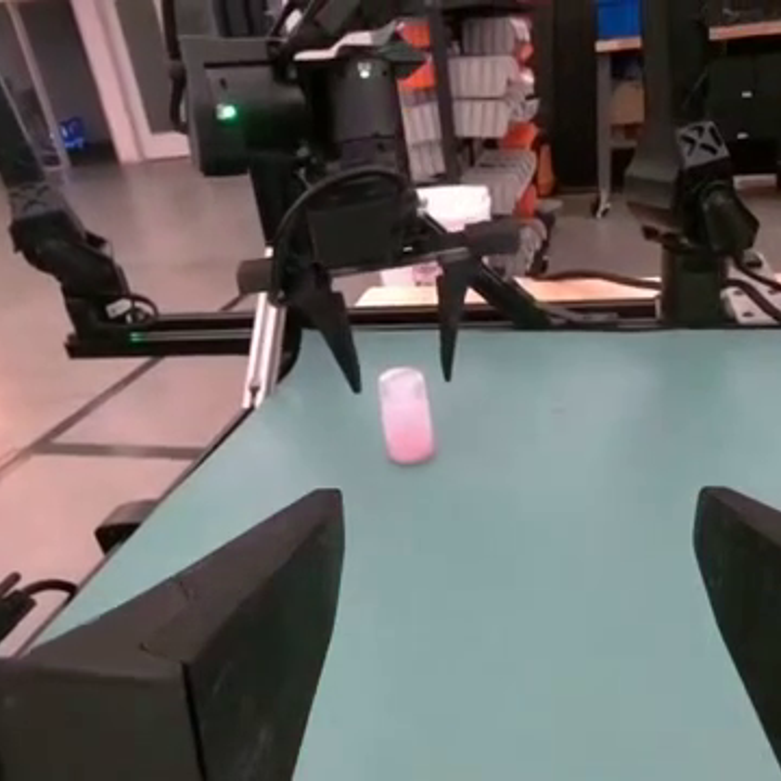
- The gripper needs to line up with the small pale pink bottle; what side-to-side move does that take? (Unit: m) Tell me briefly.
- 0.040 meters left to line up with the small pale pink bottle.
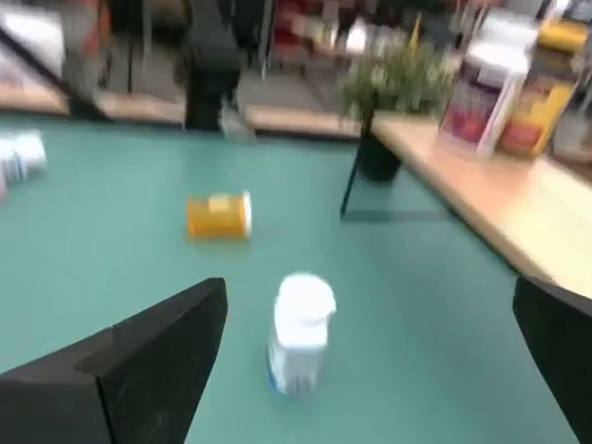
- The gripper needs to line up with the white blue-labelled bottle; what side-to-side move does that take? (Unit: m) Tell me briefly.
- 0.031 meters left to line up with the white blue-labelled bottle.
